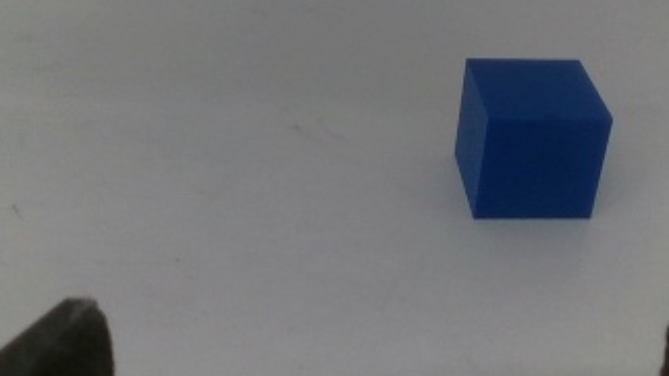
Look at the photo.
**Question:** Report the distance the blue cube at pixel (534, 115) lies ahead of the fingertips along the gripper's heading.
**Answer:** 25.6cm

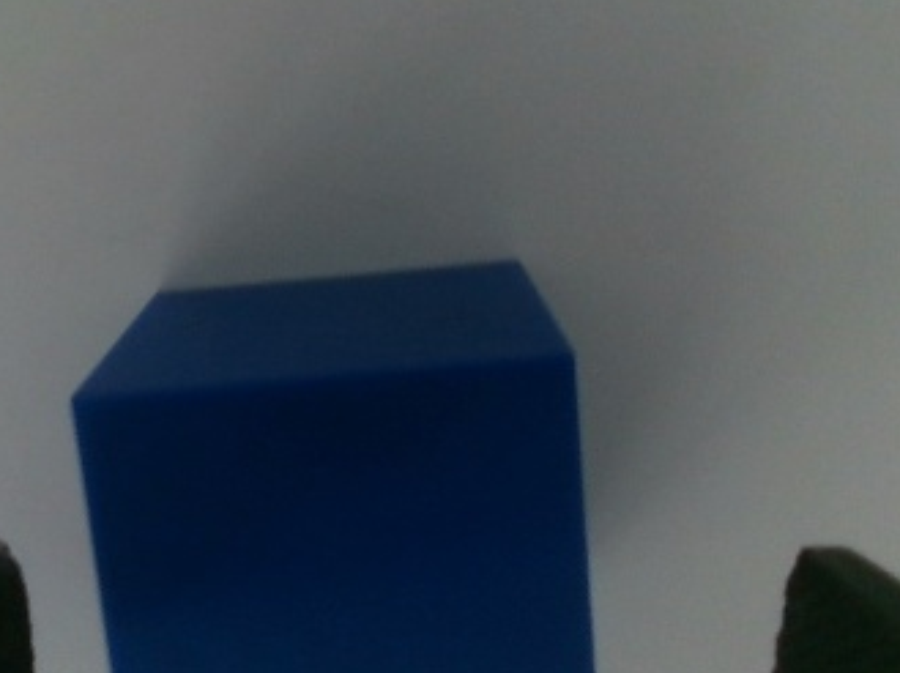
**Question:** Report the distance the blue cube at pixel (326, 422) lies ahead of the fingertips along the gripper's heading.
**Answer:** 1.4cm

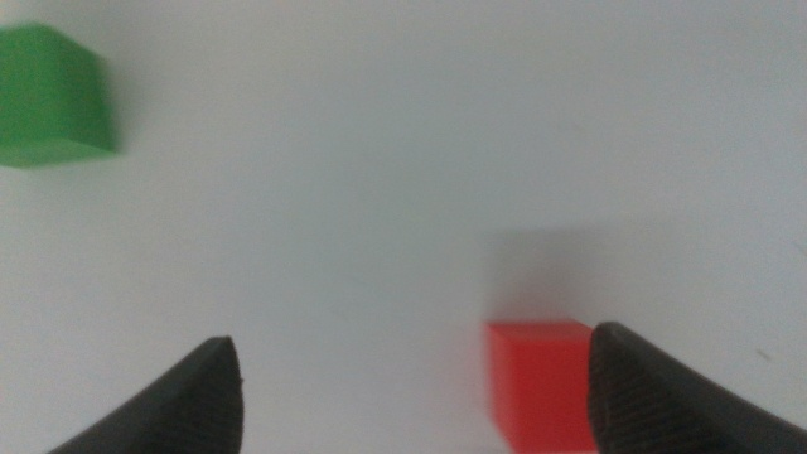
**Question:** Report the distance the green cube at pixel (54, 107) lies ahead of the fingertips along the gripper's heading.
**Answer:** 15.2cm

